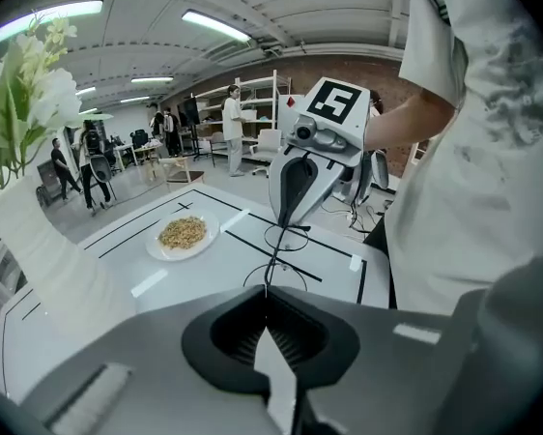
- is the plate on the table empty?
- No, there's food on it.
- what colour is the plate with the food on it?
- The plate is white.
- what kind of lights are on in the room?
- bright ceiling strip lights
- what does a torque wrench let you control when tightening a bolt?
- how much torque is applied
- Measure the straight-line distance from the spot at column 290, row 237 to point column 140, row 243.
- The Euclidean distance from the spot at column 290, row 237 to point column 140, row 243 measures 32 centimeters.
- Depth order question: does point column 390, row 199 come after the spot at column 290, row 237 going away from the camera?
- yep
